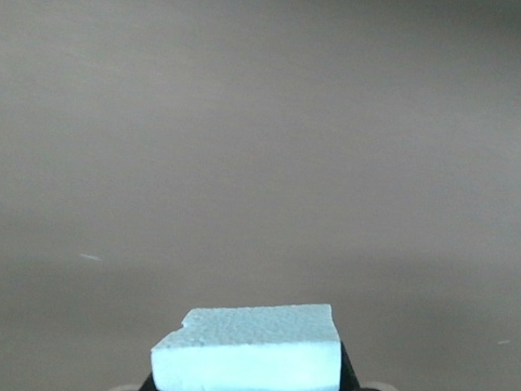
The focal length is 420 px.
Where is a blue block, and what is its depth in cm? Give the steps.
Pixel: (246, 378)
Endpoints: (159, 390), (338, 390)
Size in pixels = 338 − 159 = 179 px
Actual size ≈ 5.4 cm
Distance from the camera = focal length × actual size ÷ size in pixels = 420 × 5.4 ÷ 179 = 12.7 cm
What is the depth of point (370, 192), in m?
0.407
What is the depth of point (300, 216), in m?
0.408
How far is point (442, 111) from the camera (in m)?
0.397
